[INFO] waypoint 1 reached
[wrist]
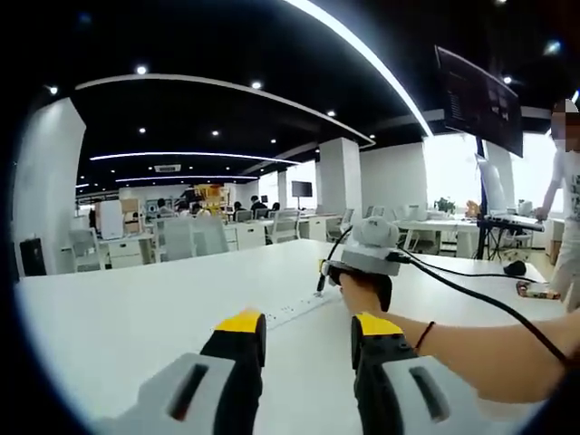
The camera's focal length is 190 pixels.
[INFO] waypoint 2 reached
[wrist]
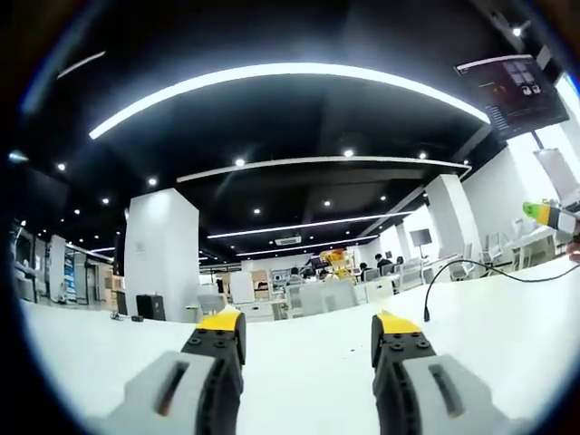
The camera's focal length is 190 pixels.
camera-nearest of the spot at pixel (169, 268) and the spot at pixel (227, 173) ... the spot at pixel (169, 268)
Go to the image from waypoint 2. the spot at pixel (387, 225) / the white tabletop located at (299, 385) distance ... 20.7 feet
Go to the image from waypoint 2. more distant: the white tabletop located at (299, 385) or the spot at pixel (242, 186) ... the spot at pixel (242, 186)
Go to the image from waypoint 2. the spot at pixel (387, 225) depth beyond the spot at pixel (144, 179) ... 10.8 feet
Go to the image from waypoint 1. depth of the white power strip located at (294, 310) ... 1.1 feet
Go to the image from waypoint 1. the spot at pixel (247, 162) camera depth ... 17.6 feet
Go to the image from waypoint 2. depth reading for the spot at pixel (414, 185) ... 14.8 feet
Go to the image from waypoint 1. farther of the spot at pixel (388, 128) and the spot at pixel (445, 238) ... the spot at pixel (388, 128)
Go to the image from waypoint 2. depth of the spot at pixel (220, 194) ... 12.2 feet
